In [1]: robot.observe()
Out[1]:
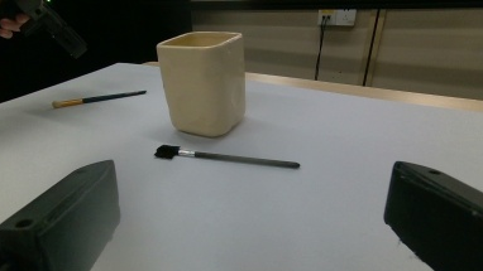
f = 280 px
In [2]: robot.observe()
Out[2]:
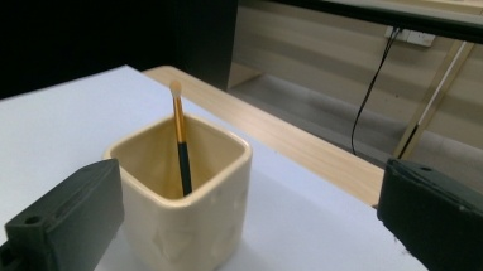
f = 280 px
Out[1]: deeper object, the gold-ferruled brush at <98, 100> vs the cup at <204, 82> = the gold-ferruled brush
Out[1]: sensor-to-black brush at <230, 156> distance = 299 millimetres
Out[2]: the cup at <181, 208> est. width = 124 millimetres
